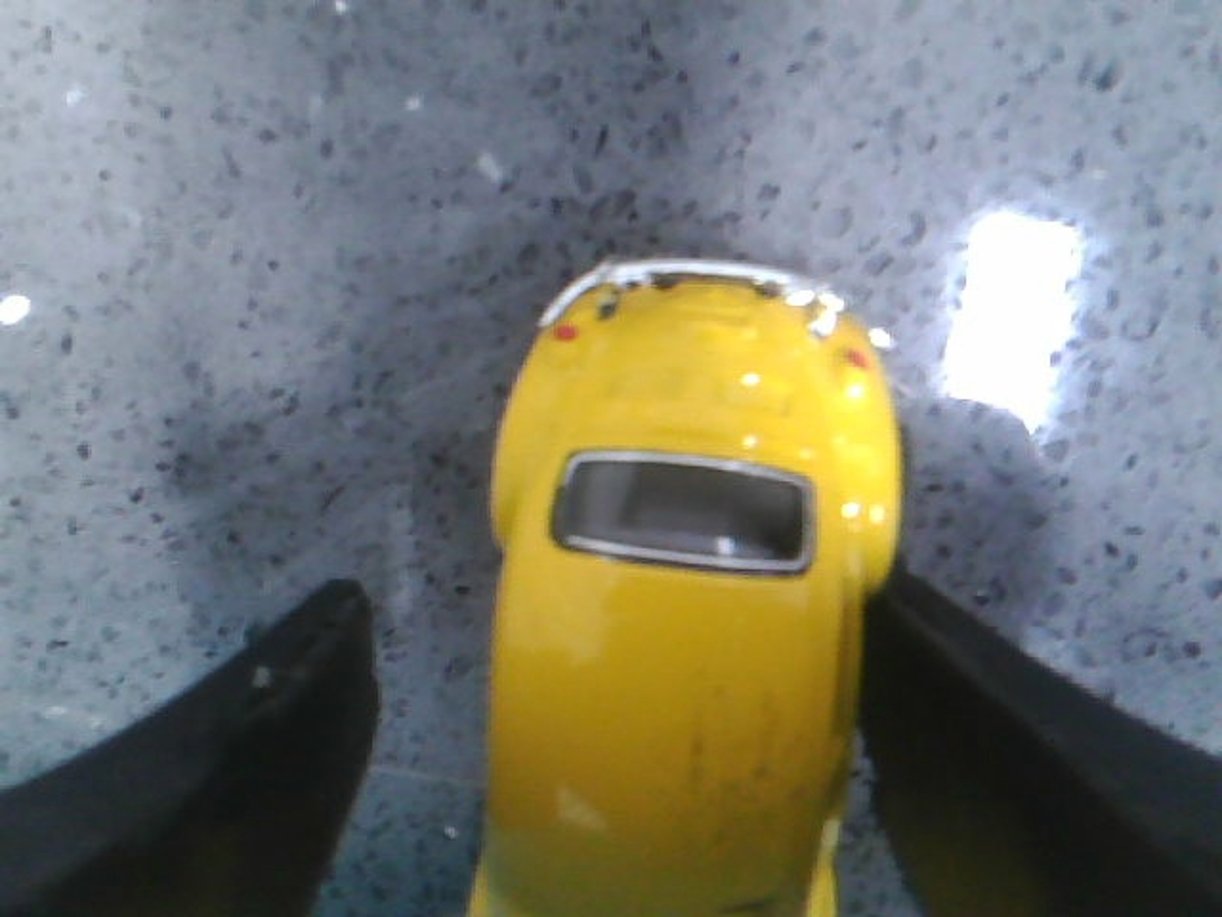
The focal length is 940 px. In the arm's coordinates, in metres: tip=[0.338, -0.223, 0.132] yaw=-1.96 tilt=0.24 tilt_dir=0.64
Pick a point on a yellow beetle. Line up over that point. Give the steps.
Yellow beetle: at (697, 469)
Where the gripper would land: (608, 688)
Gap right in the image ≈ 0.011 m
Gap up in the image ≈ 0.036 m
Image right, in the arm's axes = (cos(yaw), sin(yaw)) = (cos(-1.96), sin(-1.96)) = (-0.379, -0.925)
Image up, in the arm's axes = (-sin(yaw), cos(yaw)) = (0.925, -0.379)
Move = gap right * image right + gap up * image up = 0.011 * (-0.379, -0.925) + 0.036 * (0.925, -0.379) = (0.029, -0.024) m
Target = tip + move = (0.338, -0.223) + (0.029, -0.024) = (0.367, -0.247) m
Length of the move = sqrt(0.029^2 + (-0.024)^2) = 0.038 m
Lined up before the move (within 0.02 m)? 0.038 >= 0.02, so no
